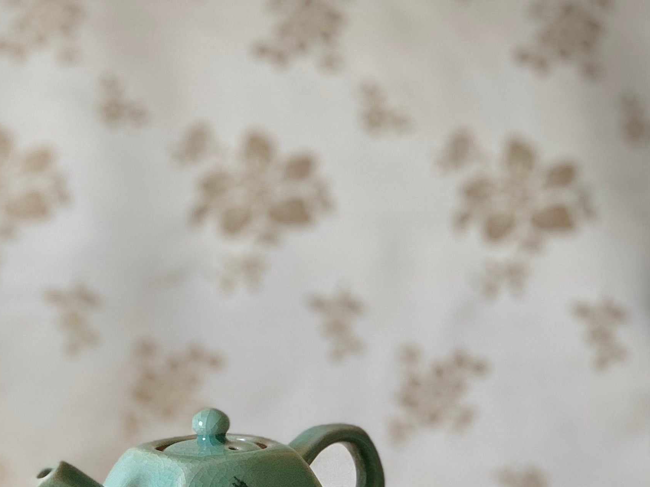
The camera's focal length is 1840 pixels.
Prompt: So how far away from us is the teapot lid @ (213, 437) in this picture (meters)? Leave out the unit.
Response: 0.867

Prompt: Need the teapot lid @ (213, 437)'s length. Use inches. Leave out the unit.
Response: 1.9

